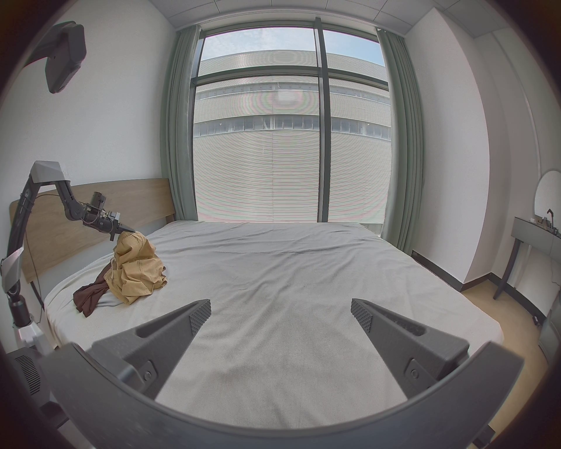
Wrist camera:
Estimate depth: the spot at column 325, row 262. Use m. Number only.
0.728

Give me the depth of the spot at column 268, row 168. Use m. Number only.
1.505

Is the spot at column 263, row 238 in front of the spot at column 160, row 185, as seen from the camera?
Yes.

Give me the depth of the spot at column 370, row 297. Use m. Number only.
0.457

